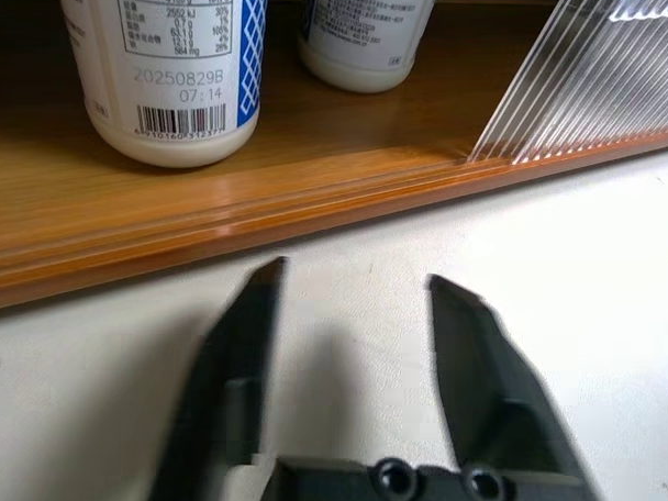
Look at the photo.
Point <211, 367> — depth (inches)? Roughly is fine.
Roughly 3 in.
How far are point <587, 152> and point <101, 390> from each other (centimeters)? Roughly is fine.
I get 22 cm.
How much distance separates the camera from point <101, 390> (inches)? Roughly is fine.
Somewhere near 5 in.
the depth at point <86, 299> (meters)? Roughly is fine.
About 0.13 m.
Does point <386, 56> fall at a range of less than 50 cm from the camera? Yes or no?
yes
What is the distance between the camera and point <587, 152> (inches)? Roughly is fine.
It's about 8 in away.
